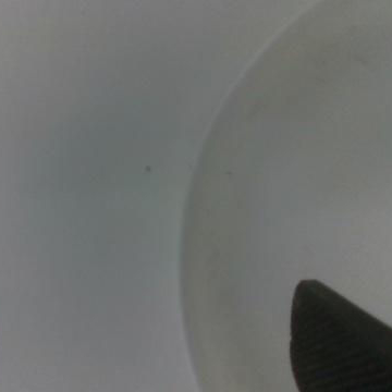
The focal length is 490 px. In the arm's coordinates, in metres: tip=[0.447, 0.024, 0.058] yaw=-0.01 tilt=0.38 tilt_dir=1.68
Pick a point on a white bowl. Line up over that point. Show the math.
White bowl: pixel (342, 186)
Spot straight below the gripper: (147, 281)
Gap right in the picture ≈ 0.065 m
Gap up in the picture ≈ 0.029 m
Picture right, in the arm's axes = (cos(yaw), sin(yaw)) = (cos(-0.01), sin(-0.01)) = (1.000, -0.010)
Picture up, in the arm's axes = (-sin(yaw), cos(yaw)) = (0.010, 1.000)
Move = gap right × picture right + gap up × picture up = 0.065 × (1.000, -0.010) + 0.029 × (0.010, 1.000) = (0.065, 0.028) m
Target = tip + move = (0.447, 0.024) + (0.065, 0.028) = (0.512, 0.052) m
Distance to move = √(0.065² + 0.028²) = 0.071 m
Already lined up (within 0.02 m)? 0.071 ≥ 0.02, so no
